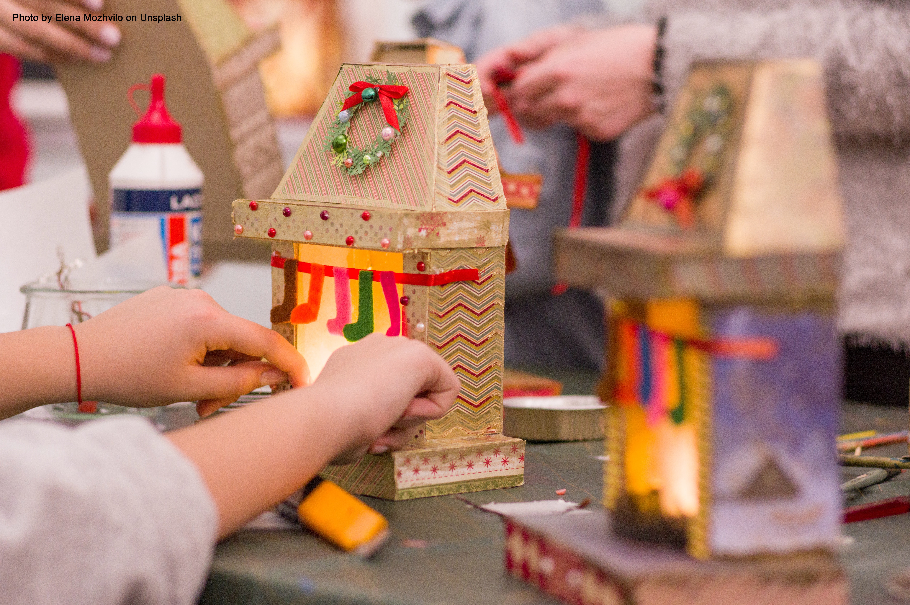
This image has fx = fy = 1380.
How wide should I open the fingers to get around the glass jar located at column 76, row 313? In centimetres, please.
9.4 centimetres
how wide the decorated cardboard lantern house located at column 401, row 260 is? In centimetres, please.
14.3 centimetres
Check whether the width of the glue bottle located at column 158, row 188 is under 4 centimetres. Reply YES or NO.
NO
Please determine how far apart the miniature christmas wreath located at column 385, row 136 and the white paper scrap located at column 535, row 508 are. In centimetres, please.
23.8 centimetres
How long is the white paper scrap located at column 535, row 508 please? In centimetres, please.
6.1 centimetres
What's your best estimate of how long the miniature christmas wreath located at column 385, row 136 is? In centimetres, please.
6.5 centimetres
